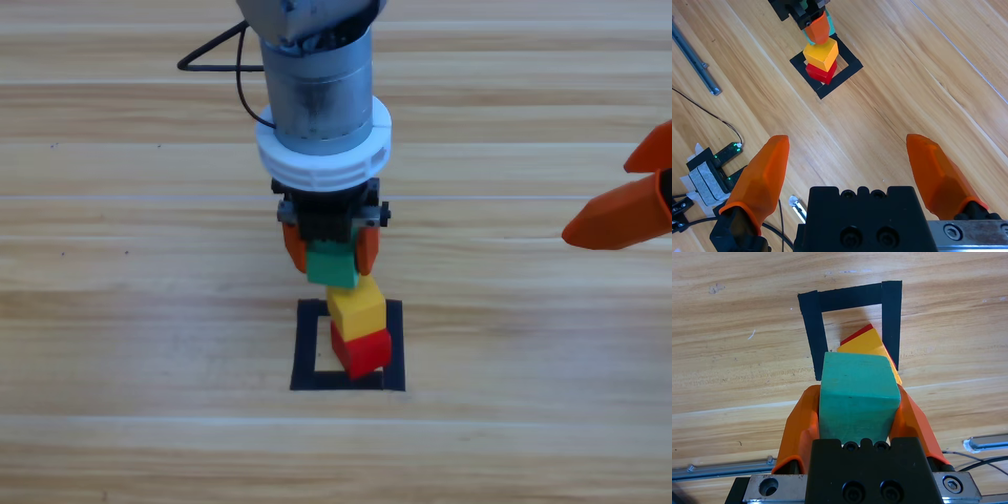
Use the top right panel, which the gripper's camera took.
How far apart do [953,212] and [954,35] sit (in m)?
0.388

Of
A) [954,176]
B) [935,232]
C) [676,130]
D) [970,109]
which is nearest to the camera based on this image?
[935,232]

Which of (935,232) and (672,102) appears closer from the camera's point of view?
(935,232)

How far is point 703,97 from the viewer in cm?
40.7

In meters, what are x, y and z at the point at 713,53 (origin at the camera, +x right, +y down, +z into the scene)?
(-0.257, -0.156, 0.414)

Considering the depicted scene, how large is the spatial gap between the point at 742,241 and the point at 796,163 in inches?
11.96

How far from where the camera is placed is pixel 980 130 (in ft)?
1.187

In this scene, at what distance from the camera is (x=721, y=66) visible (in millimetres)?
410

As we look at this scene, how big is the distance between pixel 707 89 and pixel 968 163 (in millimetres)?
515

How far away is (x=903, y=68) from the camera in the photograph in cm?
38.2

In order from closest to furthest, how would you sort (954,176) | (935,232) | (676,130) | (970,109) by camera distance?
1. (935,232)
2. (954,176)
3. (970,109)
4. (676,130)

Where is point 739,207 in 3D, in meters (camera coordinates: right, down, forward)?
(-0.043, 0.033, 0.087)

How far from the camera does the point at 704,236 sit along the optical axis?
0.382 m

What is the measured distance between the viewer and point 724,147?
0.394 meters

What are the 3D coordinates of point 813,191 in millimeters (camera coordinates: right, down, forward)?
(-11, 25, 85)

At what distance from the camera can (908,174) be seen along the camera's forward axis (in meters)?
0.366

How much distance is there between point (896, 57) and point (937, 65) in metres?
0.076

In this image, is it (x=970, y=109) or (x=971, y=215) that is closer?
(x=971, y=215)

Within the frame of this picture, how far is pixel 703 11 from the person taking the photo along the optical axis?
42.5cm

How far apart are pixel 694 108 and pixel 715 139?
0.080 meters

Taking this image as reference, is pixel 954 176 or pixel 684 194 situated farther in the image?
pixel 684 194

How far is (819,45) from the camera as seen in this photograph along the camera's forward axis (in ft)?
1.036
